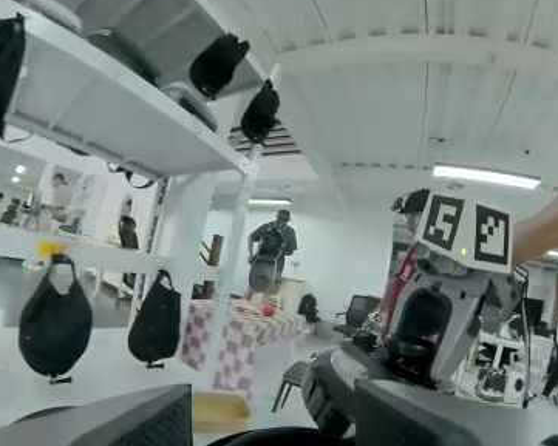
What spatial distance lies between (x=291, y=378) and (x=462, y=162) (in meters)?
3.191

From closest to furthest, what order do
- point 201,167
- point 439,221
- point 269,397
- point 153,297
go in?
point 439,221, point 153,297, point 201,167, point 269,397

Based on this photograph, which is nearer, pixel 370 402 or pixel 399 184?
pixel 370 402

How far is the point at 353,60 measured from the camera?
65.91 inches

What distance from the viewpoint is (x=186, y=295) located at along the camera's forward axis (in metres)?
1.204

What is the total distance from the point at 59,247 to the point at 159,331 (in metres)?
0.312

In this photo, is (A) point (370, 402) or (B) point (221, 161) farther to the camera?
(B) point (221, 161)

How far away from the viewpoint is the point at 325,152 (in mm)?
3292

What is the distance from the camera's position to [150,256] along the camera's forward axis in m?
0.557

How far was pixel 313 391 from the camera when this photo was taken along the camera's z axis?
19.3cm

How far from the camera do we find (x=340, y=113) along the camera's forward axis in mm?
2565

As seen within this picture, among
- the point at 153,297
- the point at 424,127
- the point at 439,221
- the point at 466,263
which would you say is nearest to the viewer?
the point at 466,263

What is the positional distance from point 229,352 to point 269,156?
377.3 centimetres

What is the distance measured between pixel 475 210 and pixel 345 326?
144.66 inches

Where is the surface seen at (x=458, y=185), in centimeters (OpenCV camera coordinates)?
(229.2, -56.4, 264.9)

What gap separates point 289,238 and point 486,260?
114.68 inches

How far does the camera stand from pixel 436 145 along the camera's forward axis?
99.12 inches

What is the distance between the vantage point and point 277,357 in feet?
4.743

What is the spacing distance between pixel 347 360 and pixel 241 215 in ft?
2.362

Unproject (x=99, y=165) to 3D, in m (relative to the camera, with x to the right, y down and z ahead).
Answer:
(-3.379, -1.230, 3.855)

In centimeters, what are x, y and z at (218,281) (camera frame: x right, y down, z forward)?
(-22.3, 21.3, 82.2)

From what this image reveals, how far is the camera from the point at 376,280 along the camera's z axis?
3.981 meters

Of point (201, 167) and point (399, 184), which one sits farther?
point (399, 184)
